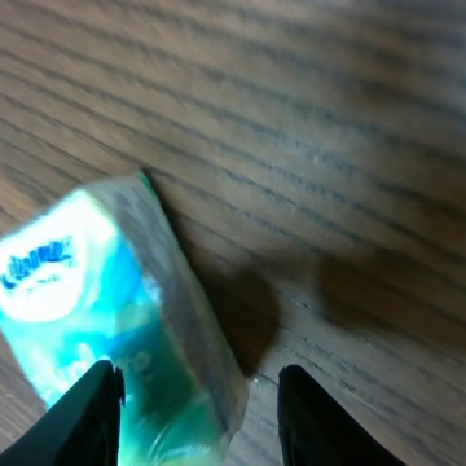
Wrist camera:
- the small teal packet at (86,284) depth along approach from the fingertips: 12 millimeters.
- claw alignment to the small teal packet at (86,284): Left by 29 millimeters; up by 19 millimeters.
